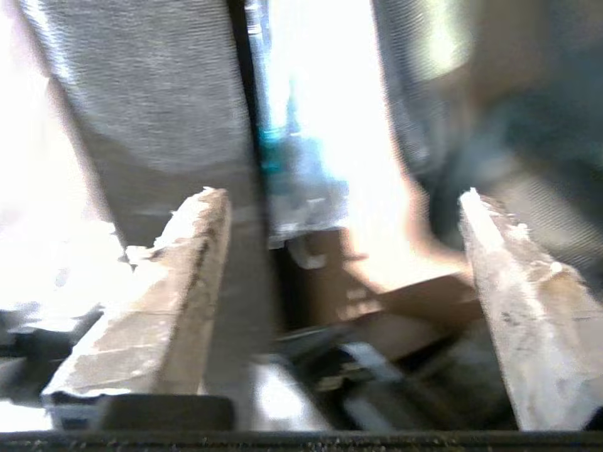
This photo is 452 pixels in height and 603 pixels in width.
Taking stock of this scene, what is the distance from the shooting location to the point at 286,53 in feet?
1.68

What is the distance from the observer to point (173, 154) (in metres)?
0.55

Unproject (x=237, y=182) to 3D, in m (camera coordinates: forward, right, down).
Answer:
(0.617, -0.097, -0.065)

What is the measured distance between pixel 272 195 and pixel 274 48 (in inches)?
8.32

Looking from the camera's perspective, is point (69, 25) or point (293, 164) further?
point (293, 164)

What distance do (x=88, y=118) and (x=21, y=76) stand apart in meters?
0.07

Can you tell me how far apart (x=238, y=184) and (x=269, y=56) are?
190 mm

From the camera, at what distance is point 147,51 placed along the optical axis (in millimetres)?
478

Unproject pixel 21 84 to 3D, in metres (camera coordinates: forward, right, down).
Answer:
(0.427, -0.293, -0.148)

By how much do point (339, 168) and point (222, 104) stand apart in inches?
7.16

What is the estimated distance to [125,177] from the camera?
526 millimetres

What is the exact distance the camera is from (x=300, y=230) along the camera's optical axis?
0.64m

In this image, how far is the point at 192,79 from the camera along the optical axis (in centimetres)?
51.9

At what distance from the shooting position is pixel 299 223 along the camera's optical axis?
0.64 m

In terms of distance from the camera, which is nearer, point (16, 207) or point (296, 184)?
point (16, 207)

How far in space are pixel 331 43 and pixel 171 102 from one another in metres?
0.21

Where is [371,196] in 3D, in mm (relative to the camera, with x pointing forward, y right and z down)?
(557, 96, -40)

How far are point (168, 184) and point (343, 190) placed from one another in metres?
0.24

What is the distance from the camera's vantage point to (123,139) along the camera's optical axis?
0.50m

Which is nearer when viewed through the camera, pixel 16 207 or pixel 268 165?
pixel 16 207

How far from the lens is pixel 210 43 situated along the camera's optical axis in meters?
0.51
